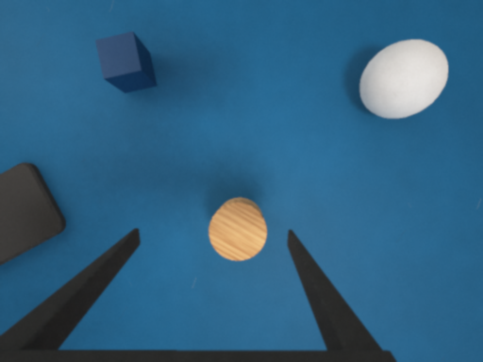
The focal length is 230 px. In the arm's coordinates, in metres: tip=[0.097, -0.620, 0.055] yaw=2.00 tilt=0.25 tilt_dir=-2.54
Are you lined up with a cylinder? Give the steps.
Cylinder: at (238, 229)
Going straight down, the gripper lands at: (218, 229)
Error right in the image ≈ 0.016 m
Error up in the image ≈ 0.001 m
Image right, in the arm's axes = (cos(yaw), sin(yaw)) = (cos(2.00), sin(2.00)) = (-0.416, 0.909)
Image up, in the arm's axes = (-sin(yaw), cos(yaw)) = (-0.909, -0.416)
Move = error right * image right + error up * image up = 0.016 * (-0.416, 0.909) + 0.001 * (-0.909, -0.416) = (-0.008, 0.014) m
New position = tip + move = (0.097, -0.620) + (-0.008, 0.014) = (0.089, -0.606) m
Distance to move = sqrt((-0.008)^2 + 0.014^2) = 0.016 m
Lined up (within 0.02 m)? 0.016 < 0.02, so yes
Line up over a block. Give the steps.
Block: at (125, 62)
Going straight down, the gripper lands at: (218, 229)
Error right in the image ≈ -0.077 m
Error up in the image ≈ 0.132 m
Image right, in the arm's axes = (cos(yaw), sin(yaw)) = (cos(2.00), sin(2.00)) = (-0.416, 0.909)
Image up, in the arm's axes = (-sin(yaw), cos(yaw)) = (-0.909, -0.416)
Move = error right * image right + error up * image up = -0.077 * (-0.416, 0.909) + 0.132 * (-0.909, -0.416) = (-0.088, -0.125) m
New position = tip + move = (0.097, -0.620) + (-0.088, -0.125) = (0.009, -0.745) m
Distance to move = sqrt((-0.088)^2 + (-0.125)^2) = 0.153 m
Already lined up (within 0.02 m)? 0.153 >= 0.02, so no
